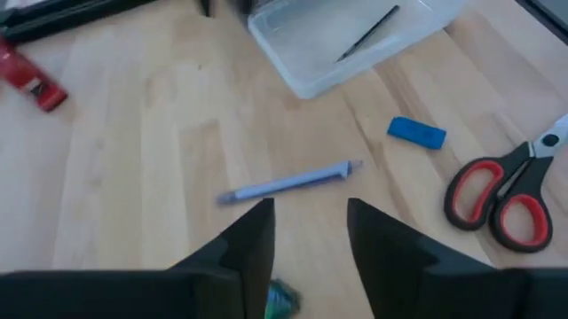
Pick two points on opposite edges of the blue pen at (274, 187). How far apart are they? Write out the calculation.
Physical span ≈ 14.0 cm
Opposite edges: (217, 202), (360, 165)
Apparent span = √((360 − 217)² + (202 − 165)²) = 148 px
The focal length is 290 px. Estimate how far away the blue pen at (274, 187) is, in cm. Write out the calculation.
Depth = focal length × physical span ÷ apparent span = 290 × 14.0 ÷ 148 = 27.4 cm
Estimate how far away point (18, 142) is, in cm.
36.5
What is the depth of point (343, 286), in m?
0.224
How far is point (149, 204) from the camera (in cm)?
28.9
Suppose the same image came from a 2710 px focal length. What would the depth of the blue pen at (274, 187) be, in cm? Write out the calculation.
Depth = focal length × physical span ÷ apparent span = 2710 × 14.0 ÷ 148 = 256.4 cm
